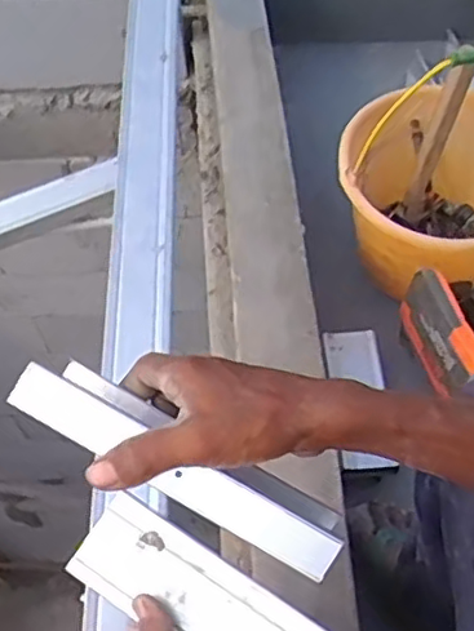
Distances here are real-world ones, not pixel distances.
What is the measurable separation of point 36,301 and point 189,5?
97.4cm

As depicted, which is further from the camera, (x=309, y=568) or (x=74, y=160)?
(x=74, y=160)

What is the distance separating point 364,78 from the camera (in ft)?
4.476

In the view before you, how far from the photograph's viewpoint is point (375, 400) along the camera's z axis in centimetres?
42.8

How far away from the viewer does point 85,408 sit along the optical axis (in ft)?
1.468

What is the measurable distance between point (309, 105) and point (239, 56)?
12.06 inches

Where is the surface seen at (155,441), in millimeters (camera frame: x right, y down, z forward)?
(-46, 72, 420)

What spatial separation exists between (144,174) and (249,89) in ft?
0.748

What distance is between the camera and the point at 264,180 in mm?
1030

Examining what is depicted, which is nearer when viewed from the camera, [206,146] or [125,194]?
[125,194]

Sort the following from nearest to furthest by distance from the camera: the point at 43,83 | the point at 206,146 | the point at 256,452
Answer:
the point at 256,452 < the point at 206,146 < the point at 43,83

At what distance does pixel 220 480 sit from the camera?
1.417 feet

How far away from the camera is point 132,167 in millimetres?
1034

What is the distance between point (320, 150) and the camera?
148.2 centimetres

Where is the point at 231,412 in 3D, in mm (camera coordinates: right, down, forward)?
(-3, 56, 430)

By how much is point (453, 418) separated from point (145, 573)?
27.7cm

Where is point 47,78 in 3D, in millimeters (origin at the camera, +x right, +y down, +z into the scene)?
(-388, -482, 1614)

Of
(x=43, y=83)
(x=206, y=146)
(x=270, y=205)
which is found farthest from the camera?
(x=43, y=83)

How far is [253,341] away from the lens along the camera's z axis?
0.913 metres

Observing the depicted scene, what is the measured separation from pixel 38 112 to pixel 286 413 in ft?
4.656

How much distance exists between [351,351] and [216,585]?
54.4cm

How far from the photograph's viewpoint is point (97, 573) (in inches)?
22.11
